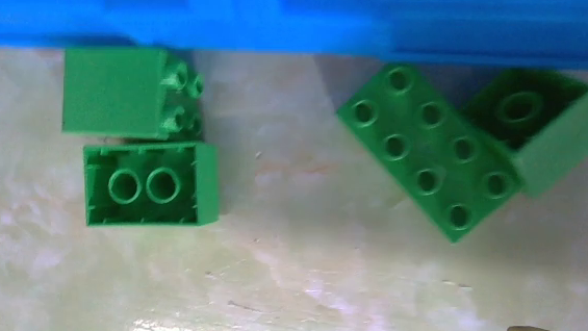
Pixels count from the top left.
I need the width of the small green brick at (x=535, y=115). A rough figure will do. 3 centimetres.
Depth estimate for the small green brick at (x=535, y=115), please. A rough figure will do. 13 centimetres.
